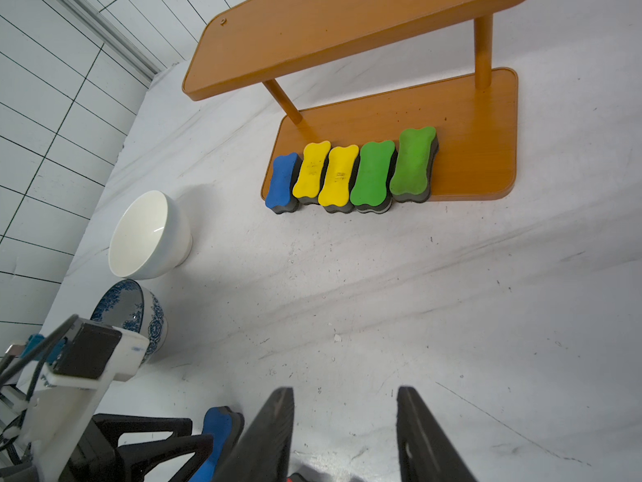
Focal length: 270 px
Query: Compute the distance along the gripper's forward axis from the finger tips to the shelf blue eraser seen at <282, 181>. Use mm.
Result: 270
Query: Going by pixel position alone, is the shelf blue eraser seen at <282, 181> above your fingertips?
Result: yes
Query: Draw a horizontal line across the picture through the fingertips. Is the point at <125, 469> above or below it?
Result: below
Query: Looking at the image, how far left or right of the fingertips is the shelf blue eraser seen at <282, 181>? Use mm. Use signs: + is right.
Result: -78
